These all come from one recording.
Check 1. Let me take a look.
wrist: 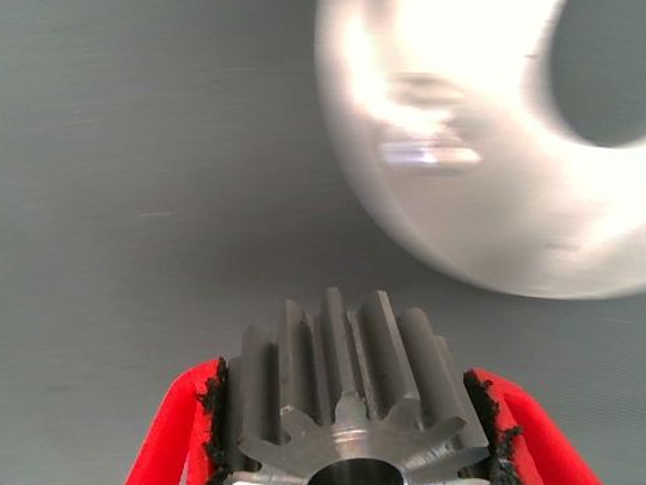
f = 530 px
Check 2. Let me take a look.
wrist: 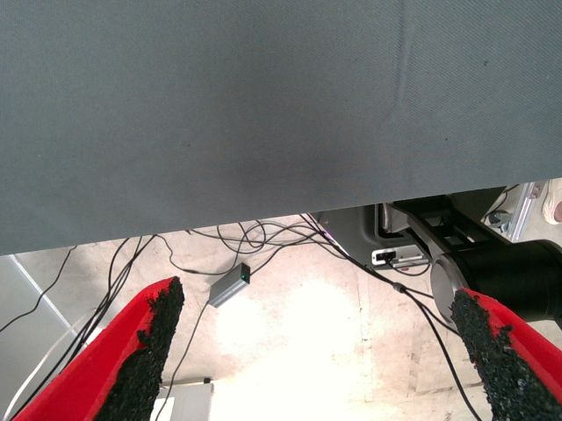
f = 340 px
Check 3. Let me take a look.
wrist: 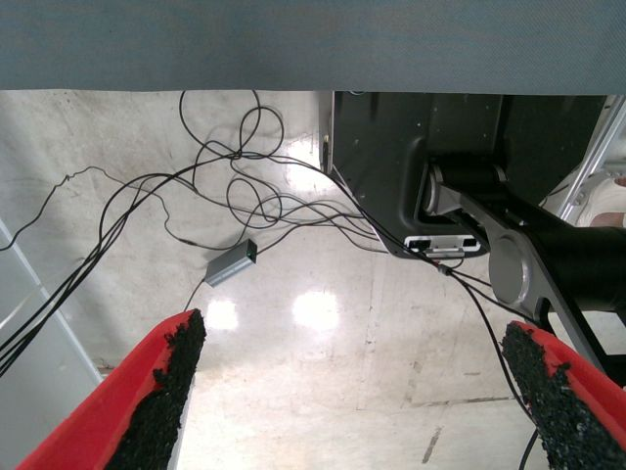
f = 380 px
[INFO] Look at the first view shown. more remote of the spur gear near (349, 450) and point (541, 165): point (541, 165)
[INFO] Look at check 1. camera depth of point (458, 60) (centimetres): 12.3
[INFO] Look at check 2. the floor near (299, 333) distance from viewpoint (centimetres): 180.3
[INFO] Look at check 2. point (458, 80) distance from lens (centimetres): 19.2
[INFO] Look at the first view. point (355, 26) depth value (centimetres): 11.9
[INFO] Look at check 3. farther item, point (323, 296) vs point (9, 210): point (323, 296)
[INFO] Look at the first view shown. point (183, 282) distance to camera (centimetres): 14.9
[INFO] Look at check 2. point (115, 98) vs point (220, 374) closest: point (115, 98)
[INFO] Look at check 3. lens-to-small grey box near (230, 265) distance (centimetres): 137.5
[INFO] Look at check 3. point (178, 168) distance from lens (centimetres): 122.8
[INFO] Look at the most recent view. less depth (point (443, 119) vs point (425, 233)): point (443, 119)
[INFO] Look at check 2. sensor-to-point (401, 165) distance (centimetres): 22.0
